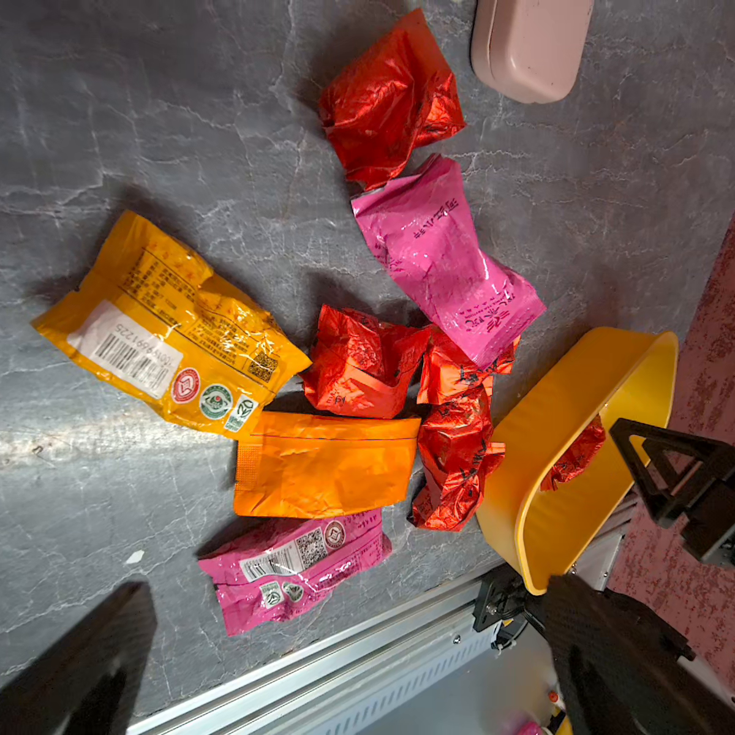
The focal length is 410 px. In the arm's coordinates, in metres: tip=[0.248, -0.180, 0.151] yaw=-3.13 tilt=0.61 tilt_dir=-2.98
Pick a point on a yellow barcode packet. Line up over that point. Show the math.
Yellow barcode packet: at (173, 338)
Where the gripper would land: (202, 403)
Offset right in the picture ≈ -0.009 m
Offset up in the picture ≈ 0.032 m
Picture right, in the arm's axes = (cos(yaw), sin(yaw)) = (cos(-3.13), sin(-3.13)) = (-1.000, -0.012)
Picture up, in the arm's axes = (-sin(yaw), cos(yaw)) = (0.012, -1.000)
Move = offset right × picture right + offset up × picture up = -0.009 × (-1.000, -0.012) + 0.032 × (0.012, -1.000) = (0.009, -0.032) m
Goal = tip + move = (0.248, -0.180) + (0.009, -0.032) = (0.257, -0.212) m
Distance to move = √(0.009² + (-0.032)²) = 0.033 m
Lined up before the move (within 0.02 m)? 0.033 ≥ 0.02, so no
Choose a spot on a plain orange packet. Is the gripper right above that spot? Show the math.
Plain orange packet: at (327, 470)
Where the gripper would land: (202, 403)
Offset right in the picture ≈ 0.060 m
Offset up in the picture ≈ -0.057 m
Picture right, in the arm's axes = (cos(yaw), sin(yaw)) = (cos(-3.13), sin(-3.13)) = (-1.000, -0.012)
Picture up, in the arm's axes = (-sin(yaw), cos(yaw)) = (0.012, -1.000)
Move = offset right × picture right + offset up × picture up = 0.060 × (-1.000, -0.012) + (-0.057) × (0.012, -1.000) = (-0.061, 0.056) m
Goal = tip + move = (0.248, -0.180) + (-0.061, 0.056) = (0.187, -0.124) m
Distance to move = √((-0.061)² + 0.056²) = 0.083 m
Lined up (within 0.02 m)? 0.083 ≥ 0.02, so no
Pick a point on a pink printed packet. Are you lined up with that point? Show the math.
Pink printed packet: at (294, 566)
Where the gripper would land: (202, 403)
Offset right in the picture ≈ 0.035 m
Offset up in the picture ≈ -0.103 m
Picture right, in the arm's axes = (cos(yaw), sin(yaw)) = (cos(-3.13), sin(-3.13)) = (-1.000, -0.012)
Picture up, in the arm's axes = (-sin(yaw), cos(yaw)) = (0.012, -1.000)
Move = offset right × picture right + offset up × picture up = 0.035 × (-1.000, -0.012) + (-0.103) × (0.012, -1.000) = (-0.036, 0.103) m
Goal = tip + move = (0.248, -0.180) + (-0.036, 0.103) = (0.212, -0.077) m
Distance to move = √((-0.036)² + 0.103²) = 0.109 m
Lined up (within 0.02 m)? 0.109 ≥ 0.02, so no
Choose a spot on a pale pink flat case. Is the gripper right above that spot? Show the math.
Pale pink flat case: at (530, 45)
Where the gripper would land: (202, 403)
Offset right in the picture ≈ 0.194 m
Offset up in the picture ≈ 0.149 m
Picture right, in the arm's axes = (cos(yaw), sin(yaw)) = (cos(-3.13), sin(-3.13)) = (-1.000, -0.012)
Picture up, in the arm's axes = (-sin(yaw), cos(yaw)) = (0.012, -1.000)
Move = offset right × picture right + offset up × picture up = 0.194 × (-1.000, -0.012) + 0.149 × (0.012, -1.000) = (-0.192, -0.151) m
Goal = tip + move = (0.248, -0.180) + (-0.192, -0.151) = (0.056, -0.331) m
Distance to move = √((-0.192)² + (-0.151)²) = 0.244 m
Lined up (within 0.02 m)? 0.244 ≥ 0.02, so no
